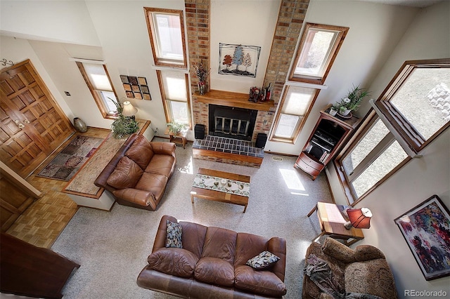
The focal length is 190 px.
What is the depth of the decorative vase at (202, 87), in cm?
396.7
